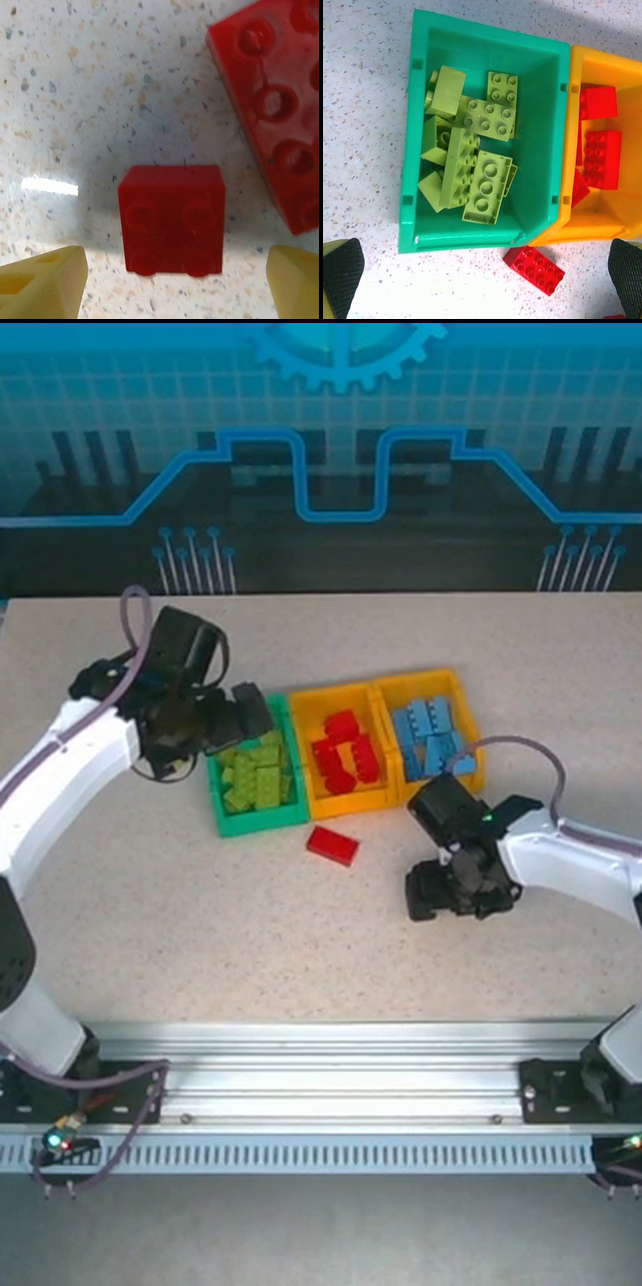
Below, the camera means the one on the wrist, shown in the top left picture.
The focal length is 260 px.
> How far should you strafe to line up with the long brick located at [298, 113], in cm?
3.1 cm to the right.
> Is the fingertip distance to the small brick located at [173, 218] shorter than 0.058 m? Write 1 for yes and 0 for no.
1
